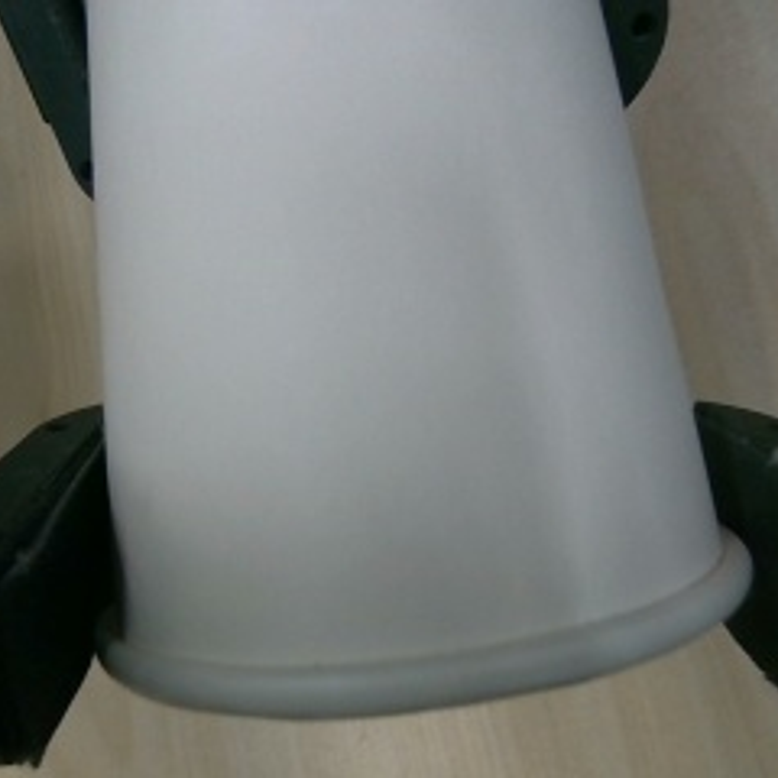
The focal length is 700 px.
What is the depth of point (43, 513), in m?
0.07
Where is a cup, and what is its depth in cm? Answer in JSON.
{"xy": [397, 374], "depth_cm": 6.4}
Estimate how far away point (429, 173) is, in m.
0.07
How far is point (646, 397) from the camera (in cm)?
7.1
